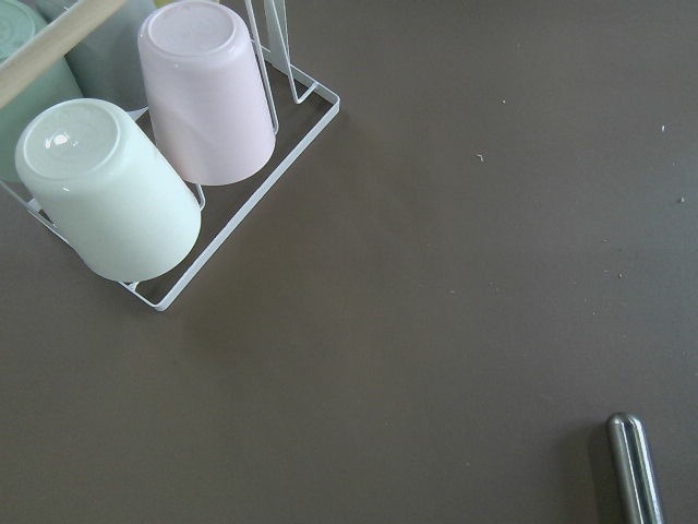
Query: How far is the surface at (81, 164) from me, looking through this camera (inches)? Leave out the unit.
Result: 9.2
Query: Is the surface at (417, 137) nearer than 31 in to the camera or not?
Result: yes
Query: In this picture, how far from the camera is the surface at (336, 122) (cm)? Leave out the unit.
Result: 44.0
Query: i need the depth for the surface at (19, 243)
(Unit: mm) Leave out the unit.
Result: 387
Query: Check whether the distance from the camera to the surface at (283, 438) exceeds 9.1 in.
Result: yes
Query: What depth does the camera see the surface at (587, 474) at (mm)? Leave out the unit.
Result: 361
